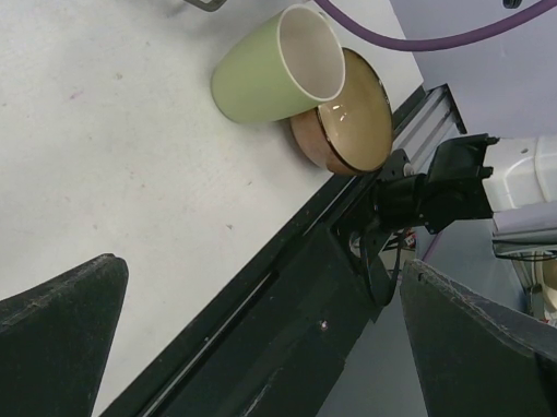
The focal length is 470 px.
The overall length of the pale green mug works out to 120 millimeters.
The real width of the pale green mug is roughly 73 millimeters.
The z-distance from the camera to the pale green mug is 366 millimeters.
